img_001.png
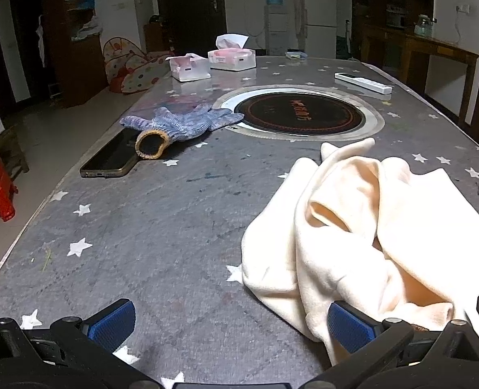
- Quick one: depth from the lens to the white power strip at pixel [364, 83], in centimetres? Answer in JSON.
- {"estimate_cm": 66.1}
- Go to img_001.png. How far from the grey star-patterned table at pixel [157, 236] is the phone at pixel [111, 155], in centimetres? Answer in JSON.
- {"estimate_cm": 19.3}
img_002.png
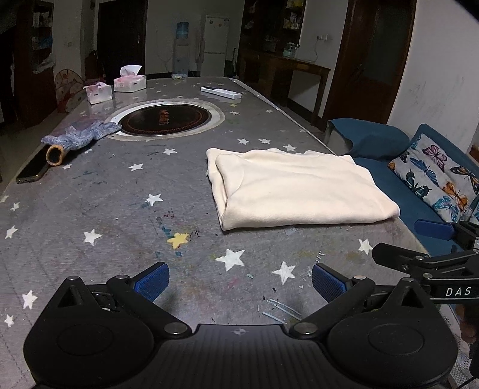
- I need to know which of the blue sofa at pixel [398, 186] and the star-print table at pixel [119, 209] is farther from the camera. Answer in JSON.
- {"estimate": "blue sofa"}
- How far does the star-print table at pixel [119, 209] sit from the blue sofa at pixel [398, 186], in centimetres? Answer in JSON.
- {"estimate_cm": 132.5}
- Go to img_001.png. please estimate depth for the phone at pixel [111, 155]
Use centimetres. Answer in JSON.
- {"estimate_cm": 39.8}
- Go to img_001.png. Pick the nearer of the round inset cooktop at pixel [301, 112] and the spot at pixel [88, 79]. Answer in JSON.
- {"estimate": "round inset cooktop at pixel [301, 112]"}
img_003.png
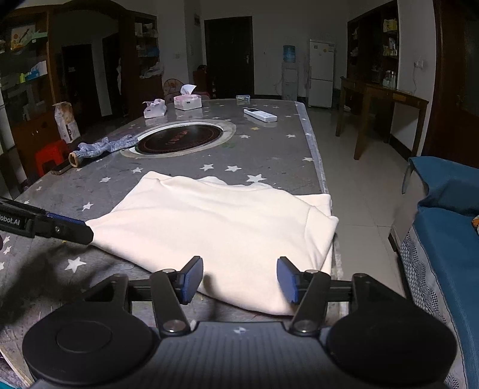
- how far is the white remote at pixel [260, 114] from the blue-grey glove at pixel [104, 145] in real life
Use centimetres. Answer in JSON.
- {"estimate_cm": 47.2}
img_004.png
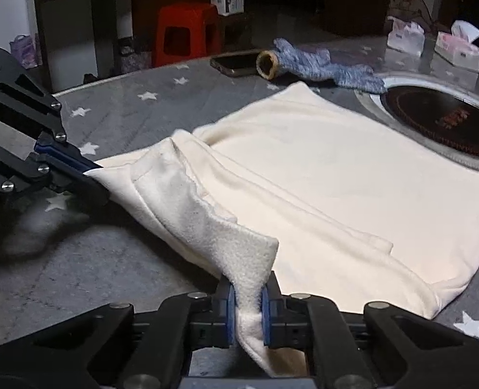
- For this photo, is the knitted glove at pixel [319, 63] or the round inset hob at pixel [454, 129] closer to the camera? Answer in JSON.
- {"estimate": "round inset hob"}
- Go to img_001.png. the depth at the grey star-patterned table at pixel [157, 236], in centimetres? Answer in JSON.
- {"estimate_cm": 26.7}
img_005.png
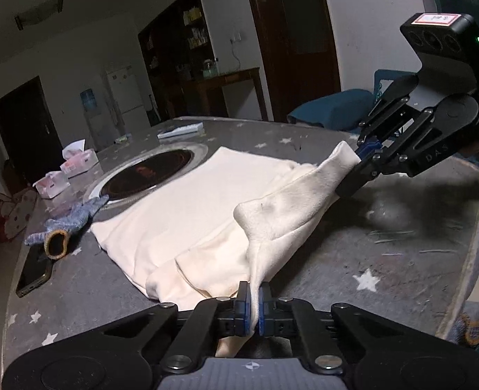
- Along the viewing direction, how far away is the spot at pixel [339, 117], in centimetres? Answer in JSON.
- {"estimate_cm": 133.2}
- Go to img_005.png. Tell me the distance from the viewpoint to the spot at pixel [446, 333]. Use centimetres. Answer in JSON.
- {"estimate_cm": 11.7}
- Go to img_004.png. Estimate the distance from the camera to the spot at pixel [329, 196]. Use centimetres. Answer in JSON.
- {"estimate_cm": 28.5}
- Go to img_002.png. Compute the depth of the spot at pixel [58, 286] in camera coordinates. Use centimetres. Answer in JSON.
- {"estimate_cm": 16.0}
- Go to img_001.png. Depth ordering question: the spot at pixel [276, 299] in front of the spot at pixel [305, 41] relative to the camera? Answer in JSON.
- {"estimate": true}
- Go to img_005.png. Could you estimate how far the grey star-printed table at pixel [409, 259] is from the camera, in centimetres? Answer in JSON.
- {"estimate_cm": 18.9}
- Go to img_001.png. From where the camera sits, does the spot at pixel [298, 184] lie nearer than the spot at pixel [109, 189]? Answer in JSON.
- {"estimate": true}
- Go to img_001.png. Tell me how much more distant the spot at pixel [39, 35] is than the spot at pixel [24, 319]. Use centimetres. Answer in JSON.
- {"estimate_cm": 266.6}
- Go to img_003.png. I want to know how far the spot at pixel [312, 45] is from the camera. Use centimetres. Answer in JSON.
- {"estimate_cm": 330.4}
